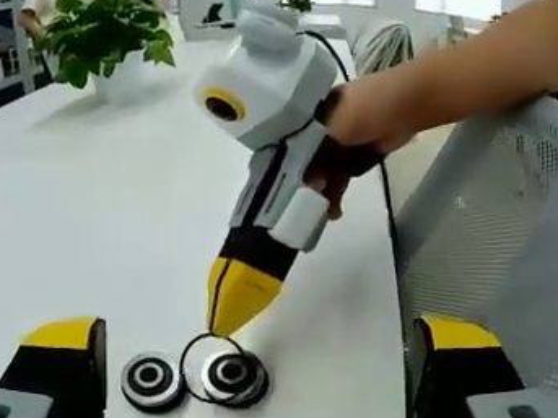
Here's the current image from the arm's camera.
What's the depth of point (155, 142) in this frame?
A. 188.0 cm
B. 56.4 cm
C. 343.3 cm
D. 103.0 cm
B. 56.4 cm
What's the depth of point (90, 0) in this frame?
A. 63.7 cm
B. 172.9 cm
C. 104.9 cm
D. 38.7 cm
A. 63.7 cm
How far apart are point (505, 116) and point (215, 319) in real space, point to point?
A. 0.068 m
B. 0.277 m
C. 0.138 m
B. 0.277 m
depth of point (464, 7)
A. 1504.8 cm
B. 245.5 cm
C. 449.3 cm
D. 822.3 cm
C. 449.3 cm
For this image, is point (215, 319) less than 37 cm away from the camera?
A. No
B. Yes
B. Yes
